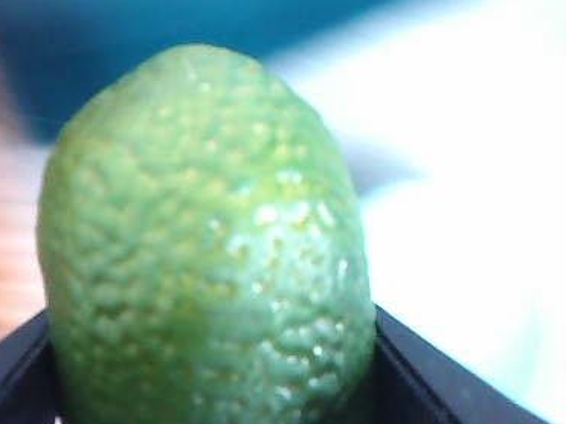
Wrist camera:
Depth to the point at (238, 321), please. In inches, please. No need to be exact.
3 inches
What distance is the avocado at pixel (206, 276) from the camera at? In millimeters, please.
84 millimeters
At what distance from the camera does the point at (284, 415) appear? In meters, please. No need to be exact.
0.09 meters
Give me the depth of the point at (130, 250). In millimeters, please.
86 millimeters
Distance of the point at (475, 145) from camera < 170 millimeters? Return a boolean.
false
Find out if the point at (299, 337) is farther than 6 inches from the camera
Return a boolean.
false
